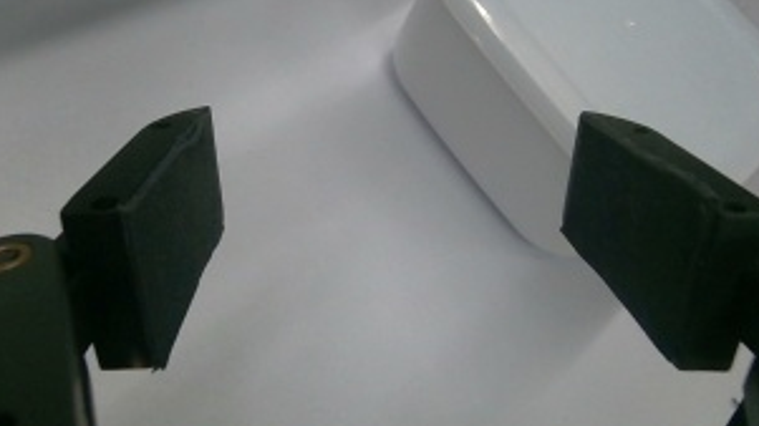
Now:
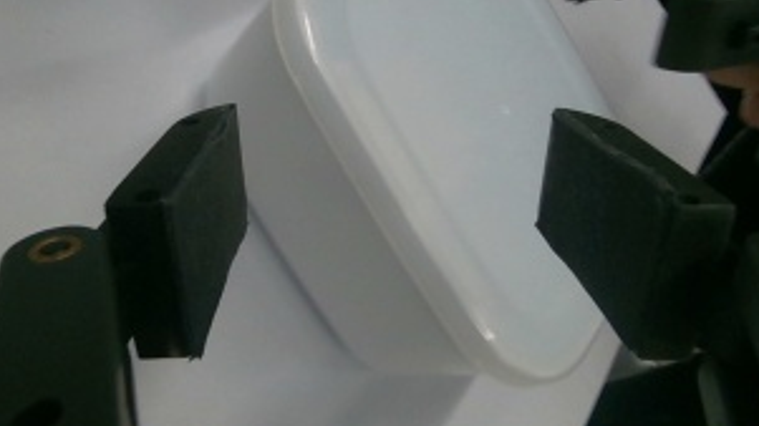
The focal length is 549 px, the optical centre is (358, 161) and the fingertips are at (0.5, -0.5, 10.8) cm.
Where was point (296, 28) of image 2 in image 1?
out of view
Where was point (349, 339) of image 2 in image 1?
[515, 220]
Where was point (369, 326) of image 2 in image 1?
[530, 211]
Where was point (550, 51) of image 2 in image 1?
out of view
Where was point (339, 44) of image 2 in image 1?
out of view
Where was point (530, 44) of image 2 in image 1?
out of view
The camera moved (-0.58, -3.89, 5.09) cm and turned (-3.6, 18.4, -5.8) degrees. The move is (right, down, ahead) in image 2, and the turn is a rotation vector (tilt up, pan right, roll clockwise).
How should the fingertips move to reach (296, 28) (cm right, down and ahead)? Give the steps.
Same point in image 1: out of view, so can't triangulate
Estimated depth ≈ 11.7 cm
Right of the camera = (x − centre x) × depth ÷ focal length = (296 − 358) × 11.7 ÷ 549 = -1.3 cm
Down from the camera = (y − centre y) × depth ÷ focal length = (28 − 161) × 11.7 ÷ 549 = -2.8 cm
From the fingertips = (right, down, depth) − fingertips = (-1.3, -2.8, 11.7) − (0.5, -0.5, 10.8) = (-1.8, -2.3, 0.9) cm
If I closed now, would that point be between the fingertips? no
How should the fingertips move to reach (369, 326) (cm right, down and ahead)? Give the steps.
Same point in image 1: (530, 211)
Lens distortion: small
With the camera's turn undone = (530, 211) rotated by (3.6, -18.4, 5.8) degrees = (344, 182)
Parallax in y = 182 − 326 = -144 px
Pixels from centre = 182 − 161 = 21 px
Depth = (focal length × move down − pixels from centre × move ahead) ÷ parallax = (549 × (-3.89) − 21 × 5.09) ÷ (-144) = (-2135.61 − 106.89) ÷ (-144) = -2242.5 ÷ (-144) = 15.6 cm
Right of the camera = (x − centre x) × depth ÷ focal length = (369 − 358) × 15.6 ÷ 549 = 0.3 cm
Down from the camera = (y − centre y) × depth ÷ focal length = (326 − 161) × 15.6 ÷ 549 = 4.7 cm
From the fingertips = (right, down, depth) − fingertips = (0.3, 4.7, 15.6) − (0.5, -0.5, 10.8) = (-0.2, 5.2, 4.8) cm
If I closed now, would that point be between the fingertips? no
